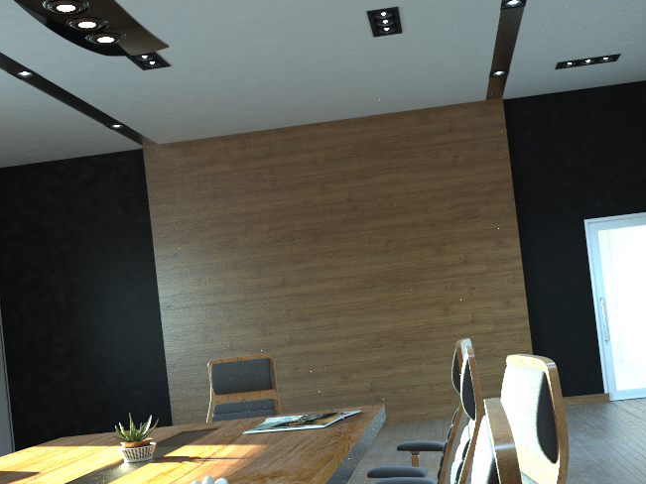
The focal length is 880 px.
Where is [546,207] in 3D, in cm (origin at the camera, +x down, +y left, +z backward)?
(-41, -266, -1040)

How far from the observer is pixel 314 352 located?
34.7ft

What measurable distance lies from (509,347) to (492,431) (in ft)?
31.9

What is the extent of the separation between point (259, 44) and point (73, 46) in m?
1.52

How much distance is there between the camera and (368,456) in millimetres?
8035

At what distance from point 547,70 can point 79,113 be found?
4.95 m

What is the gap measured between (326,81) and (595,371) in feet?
15.1

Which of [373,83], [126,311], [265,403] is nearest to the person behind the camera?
[265,403]

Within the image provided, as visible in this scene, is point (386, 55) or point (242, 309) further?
point (242, 309)

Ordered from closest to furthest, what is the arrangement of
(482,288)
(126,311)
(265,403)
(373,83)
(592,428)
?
(265,403) → (592,428) → (373,83) → (482,288) → (126,311)

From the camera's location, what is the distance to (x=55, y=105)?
29.3 ft

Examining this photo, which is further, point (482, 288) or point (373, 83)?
point (482, 288)

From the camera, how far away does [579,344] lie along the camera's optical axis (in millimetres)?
10219

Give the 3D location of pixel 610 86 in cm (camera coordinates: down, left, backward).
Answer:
(-184, -341, -1041)

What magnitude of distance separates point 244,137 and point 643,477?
22.0 feet

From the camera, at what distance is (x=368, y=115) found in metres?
10.7

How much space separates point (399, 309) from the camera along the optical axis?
10452 mm

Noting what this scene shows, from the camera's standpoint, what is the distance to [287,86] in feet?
29.8

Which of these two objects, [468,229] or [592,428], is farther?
[468,229]

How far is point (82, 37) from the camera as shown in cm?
373

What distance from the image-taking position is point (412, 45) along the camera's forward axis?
815cm

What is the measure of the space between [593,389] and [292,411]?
142 inches

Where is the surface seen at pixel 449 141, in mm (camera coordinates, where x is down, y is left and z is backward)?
(-1198, -1506, -10537)
